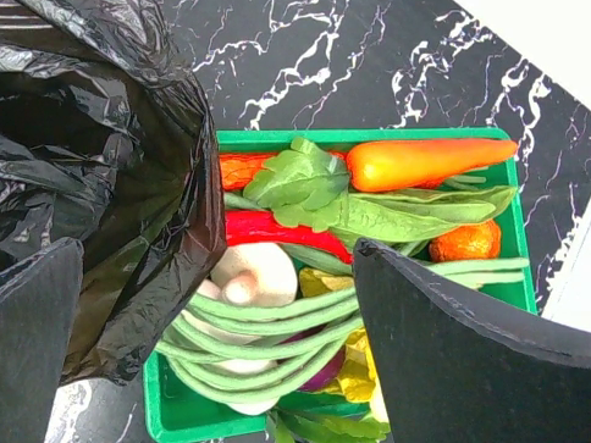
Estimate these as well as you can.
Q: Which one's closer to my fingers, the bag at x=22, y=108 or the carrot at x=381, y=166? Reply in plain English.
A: Of the bag at x=22, y=108 and the carrot at x=381, y=166, the fingers are closer to the bag.
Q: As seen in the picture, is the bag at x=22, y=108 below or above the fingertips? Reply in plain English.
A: In the picture, the bag at x=22, y=108 is above the fingertips.
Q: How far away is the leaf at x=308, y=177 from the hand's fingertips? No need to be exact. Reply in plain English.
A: Distance from the claw tips to the leaf at x=308, y=177 is estimated at 284 millimeters.
